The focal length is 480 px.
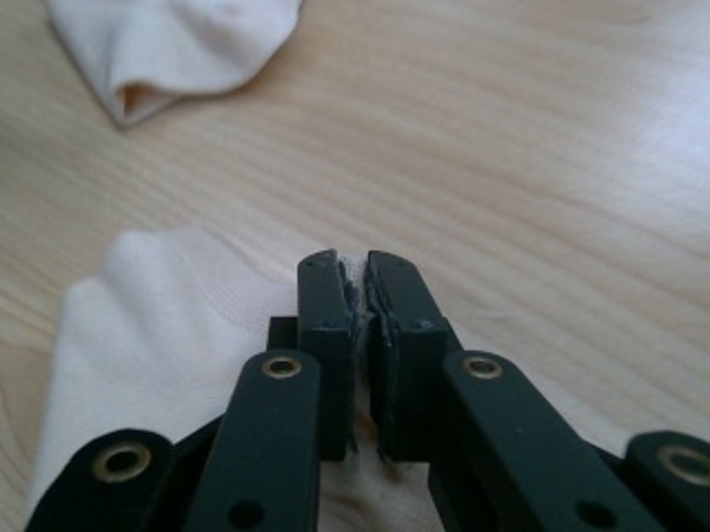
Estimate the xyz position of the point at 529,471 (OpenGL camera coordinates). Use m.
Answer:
(0.019, -0.022, -0.054)

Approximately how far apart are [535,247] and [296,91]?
0.09 meters

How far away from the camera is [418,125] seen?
6.27 inches

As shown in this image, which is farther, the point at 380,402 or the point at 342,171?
the point at 342,171

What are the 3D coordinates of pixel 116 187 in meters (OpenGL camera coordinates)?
(-0.075, 0.025, -0.146)

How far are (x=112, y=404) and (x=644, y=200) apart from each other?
0.506 ft

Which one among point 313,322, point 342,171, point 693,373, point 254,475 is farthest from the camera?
point 342,171

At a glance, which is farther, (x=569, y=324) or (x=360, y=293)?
(x=569, y=324)

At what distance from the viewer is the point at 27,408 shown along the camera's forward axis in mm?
112

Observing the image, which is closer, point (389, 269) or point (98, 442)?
point (98, 442)

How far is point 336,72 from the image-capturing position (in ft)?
0.56

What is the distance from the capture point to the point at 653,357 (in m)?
0.12

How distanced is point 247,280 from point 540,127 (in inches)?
4.12

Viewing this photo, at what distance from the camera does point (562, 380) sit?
0.388 feet

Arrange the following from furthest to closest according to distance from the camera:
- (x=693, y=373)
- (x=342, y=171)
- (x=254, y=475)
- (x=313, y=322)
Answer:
(x=342, y=171) → (x=693, y=373) → (x=313, y=322) → (x=254, y=475)

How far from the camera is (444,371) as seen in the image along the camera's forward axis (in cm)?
7.2

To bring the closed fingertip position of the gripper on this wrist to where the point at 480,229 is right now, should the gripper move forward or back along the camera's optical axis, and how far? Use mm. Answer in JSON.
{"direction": "forward", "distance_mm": 27}

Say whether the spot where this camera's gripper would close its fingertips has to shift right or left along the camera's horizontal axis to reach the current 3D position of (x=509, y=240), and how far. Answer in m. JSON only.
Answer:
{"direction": "right", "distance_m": 0.043}

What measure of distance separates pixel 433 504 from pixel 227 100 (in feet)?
0.46

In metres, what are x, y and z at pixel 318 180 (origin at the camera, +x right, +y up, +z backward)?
(-0.011, 0.026, -0.148)

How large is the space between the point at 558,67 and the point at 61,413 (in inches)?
7.34

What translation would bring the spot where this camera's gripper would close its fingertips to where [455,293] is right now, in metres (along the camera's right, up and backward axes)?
(0.027, -0.001, -0.017)

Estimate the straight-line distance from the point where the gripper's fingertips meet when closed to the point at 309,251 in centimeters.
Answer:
2.8

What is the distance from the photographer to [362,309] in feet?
0.30

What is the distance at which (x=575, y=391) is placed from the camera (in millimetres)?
117

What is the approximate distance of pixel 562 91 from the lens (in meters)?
0.17

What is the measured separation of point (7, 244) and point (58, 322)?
0.113ft
